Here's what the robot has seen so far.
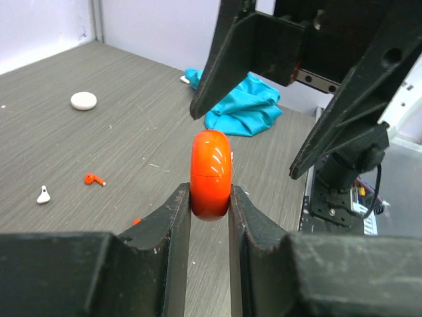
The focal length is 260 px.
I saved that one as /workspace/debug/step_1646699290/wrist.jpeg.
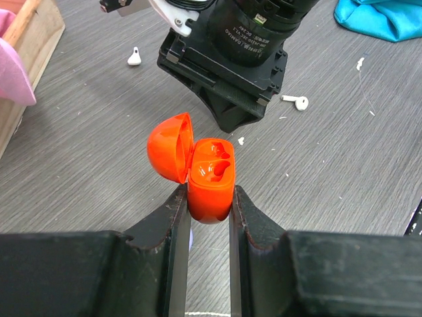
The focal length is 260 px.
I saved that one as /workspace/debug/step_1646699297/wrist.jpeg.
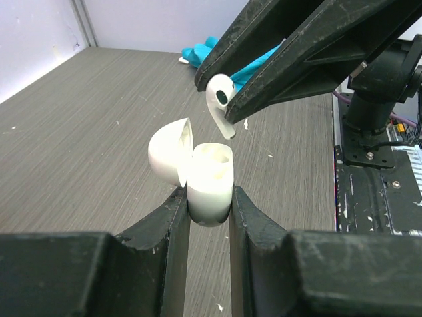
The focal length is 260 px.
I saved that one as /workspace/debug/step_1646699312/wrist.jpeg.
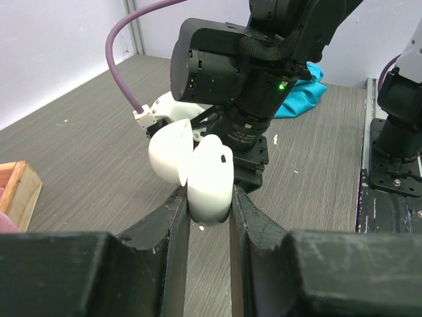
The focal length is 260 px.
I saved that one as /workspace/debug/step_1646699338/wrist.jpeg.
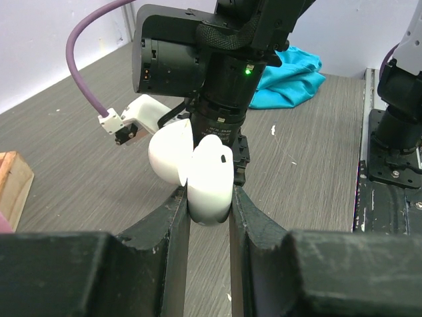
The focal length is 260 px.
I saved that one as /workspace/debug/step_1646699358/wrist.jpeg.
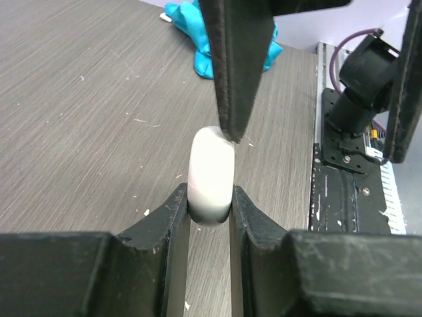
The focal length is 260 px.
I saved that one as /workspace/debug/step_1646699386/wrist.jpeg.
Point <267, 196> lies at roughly 343 mm from the camera.
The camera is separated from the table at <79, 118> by 375 mm.
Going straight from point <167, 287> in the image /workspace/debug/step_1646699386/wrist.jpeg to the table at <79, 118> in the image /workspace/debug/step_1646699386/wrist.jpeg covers 363 mm.
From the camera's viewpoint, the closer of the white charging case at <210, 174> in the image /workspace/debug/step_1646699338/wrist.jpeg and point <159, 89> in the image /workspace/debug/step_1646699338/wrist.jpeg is the white charging case at <210, 174> in the image /workspace/debug/step_1646699338/wrist.jpeg.
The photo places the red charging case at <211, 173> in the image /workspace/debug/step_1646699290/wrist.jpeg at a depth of 121 mm.
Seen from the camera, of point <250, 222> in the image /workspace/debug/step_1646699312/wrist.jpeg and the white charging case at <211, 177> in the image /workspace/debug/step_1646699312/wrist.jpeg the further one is the white charging case at <211, 177> in the image /workspace/debug/step_1646699312/wrist.jpeg.
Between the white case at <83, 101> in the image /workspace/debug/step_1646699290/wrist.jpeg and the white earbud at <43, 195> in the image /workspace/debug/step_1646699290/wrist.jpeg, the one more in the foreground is the white earbud.
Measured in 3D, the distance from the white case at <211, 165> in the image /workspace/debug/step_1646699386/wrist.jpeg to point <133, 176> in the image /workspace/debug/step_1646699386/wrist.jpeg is 239 mm.
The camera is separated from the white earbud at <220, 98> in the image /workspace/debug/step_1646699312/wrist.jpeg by 110 mm.
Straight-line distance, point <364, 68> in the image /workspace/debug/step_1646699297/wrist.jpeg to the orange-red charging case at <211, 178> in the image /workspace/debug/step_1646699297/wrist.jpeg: 372 mm.
